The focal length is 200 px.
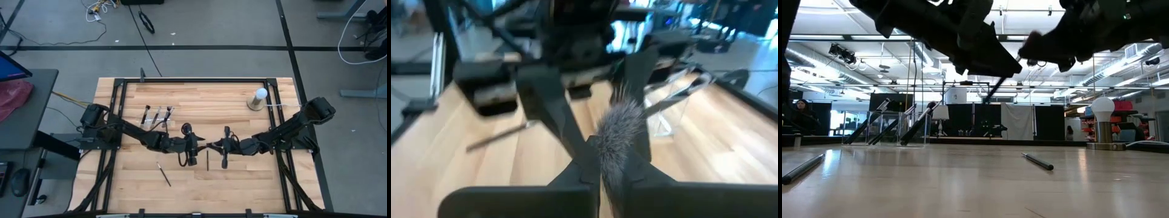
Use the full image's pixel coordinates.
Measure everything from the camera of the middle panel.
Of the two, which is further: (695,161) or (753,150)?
(753,150)

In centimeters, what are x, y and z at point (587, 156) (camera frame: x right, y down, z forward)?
(0.1, 1.8, 7.8)

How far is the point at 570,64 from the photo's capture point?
6.46 inches

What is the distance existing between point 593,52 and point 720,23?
4.90 meters

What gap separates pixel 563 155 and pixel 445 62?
0.40m

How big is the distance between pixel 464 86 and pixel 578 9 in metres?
0.10

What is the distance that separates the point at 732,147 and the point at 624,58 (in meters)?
0.32

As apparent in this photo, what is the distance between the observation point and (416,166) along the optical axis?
282 mm

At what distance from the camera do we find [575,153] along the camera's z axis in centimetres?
12.4

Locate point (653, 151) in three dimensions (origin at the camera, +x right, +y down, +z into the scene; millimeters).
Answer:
(115, 71, 333)

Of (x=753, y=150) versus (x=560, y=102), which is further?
(x=753, y=150)

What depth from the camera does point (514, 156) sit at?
0.31 meters

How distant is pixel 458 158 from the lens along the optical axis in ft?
0.98

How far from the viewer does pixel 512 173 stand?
11.10 inches

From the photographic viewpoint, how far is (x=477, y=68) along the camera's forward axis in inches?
5.26

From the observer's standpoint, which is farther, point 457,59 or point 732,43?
point 732,43

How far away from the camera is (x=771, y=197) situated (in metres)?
0.04

